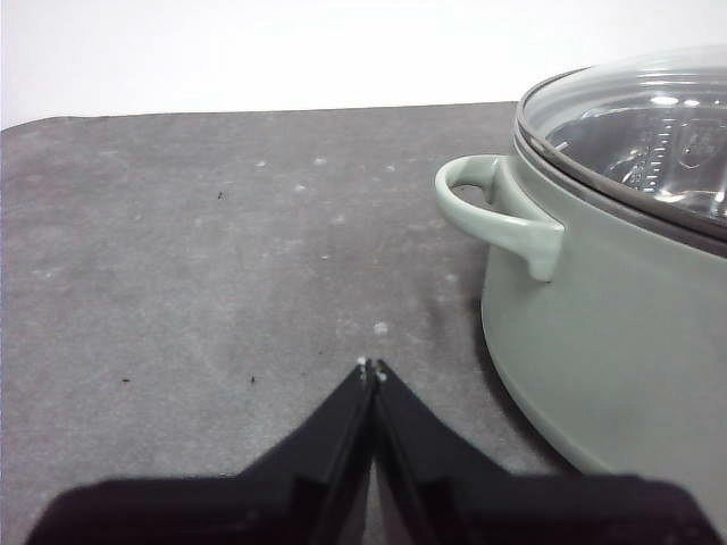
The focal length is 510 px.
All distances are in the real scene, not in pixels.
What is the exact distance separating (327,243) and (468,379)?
0.590ft

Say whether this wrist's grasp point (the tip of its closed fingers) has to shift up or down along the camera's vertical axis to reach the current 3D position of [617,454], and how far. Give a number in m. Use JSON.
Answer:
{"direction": "down", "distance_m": 0.043}

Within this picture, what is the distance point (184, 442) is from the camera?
26.1cm

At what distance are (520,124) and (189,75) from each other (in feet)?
2.006

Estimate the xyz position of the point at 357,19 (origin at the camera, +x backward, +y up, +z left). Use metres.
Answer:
(-0.682, 0.334, 0.019)

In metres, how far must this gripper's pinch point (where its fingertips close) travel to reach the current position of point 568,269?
0.096

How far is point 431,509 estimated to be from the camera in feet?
0.217

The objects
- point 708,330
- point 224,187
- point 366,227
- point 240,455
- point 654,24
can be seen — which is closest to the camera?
point 708,330

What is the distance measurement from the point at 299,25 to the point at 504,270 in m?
0.577

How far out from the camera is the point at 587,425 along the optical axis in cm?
20.5

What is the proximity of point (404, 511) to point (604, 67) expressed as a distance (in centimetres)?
29.0

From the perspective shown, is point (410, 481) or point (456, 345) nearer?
point (410, 481)

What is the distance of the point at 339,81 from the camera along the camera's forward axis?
72.5 centimetres

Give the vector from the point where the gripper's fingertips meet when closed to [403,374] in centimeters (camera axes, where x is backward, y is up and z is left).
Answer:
(-16.4, -3.1, -1.8)

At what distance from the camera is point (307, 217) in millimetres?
462

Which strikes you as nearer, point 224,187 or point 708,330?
point 708,330

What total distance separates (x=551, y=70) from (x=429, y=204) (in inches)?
15.63

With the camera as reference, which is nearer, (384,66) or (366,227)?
(366,227)

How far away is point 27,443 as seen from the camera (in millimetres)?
262

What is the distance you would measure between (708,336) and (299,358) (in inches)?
8.38

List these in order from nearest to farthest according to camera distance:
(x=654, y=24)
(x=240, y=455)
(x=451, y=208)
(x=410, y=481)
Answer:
(x=410, y=481) < (x=451, y=208) < (x=240, y=455) < (x=654, y=24)

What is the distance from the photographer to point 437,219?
1.481ft

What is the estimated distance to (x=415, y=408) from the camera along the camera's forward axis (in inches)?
4.05

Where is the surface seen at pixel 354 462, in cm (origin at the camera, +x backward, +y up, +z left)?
(-10.0, -3.7, 0.3)

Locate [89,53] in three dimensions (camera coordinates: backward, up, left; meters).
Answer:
(-0.686, 0.291, 0.374)

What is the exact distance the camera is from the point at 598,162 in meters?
0.288

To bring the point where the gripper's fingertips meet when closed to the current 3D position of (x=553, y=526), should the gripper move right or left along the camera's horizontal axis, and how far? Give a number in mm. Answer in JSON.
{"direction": "right", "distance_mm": 18}
